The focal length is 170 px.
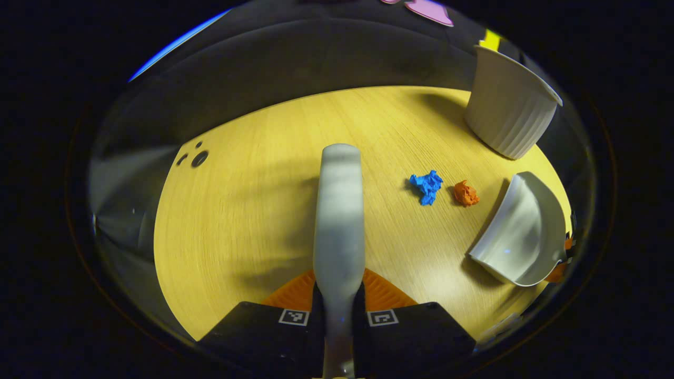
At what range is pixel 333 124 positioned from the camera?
0.29 meters

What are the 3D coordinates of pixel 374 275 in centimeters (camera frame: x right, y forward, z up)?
(3.0, 11.7, -7.4)

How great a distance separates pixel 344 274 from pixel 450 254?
0.15 metres

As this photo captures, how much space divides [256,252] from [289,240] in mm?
49

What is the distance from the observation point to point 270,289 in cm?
15.9

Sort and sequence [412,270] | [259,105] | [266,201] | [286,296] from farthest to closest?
[259,105]
[266,201]
[412,270]
[286,296]

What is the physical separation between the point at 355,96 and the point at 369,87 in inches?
3.07

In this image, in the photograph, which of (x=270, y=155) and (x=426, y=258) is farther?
(x=270, y=155)

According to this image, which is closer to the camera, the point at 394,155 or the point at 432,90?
the point at 394,155

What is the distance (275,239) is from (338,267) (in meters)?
0.12

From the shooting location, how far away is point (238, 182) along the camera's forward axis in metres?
0.24

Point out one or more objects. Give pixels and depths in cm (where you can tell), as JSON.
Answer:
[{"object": "white ribbed garbage bin", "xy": [508, 113]}, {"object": "grey dustpan", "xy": [521, 231]}, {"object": "yellow wood-grain desk", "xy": [253, 210], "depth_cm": 21.2}, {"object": "crumpled orange scrap", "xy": [465, 192], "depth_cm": 18.1}, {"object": "crumpled blue scrap", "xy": [428, 185], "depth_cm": 19.9}, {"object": "small broom", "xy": [339, 210], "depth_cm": 12.2}]

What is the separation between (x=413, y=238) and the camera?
178mm

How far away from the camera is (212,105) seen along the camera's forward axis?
257mm

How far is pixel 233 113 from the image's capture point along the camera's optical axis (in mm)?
316

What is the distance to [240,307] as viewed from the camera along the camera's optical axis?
6.1 cm

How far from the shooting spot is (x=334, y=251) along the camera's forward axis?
108 mm

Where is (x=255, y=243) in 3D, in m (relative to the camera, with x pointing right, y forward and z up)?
(-0.103, 0.189, -0.072)
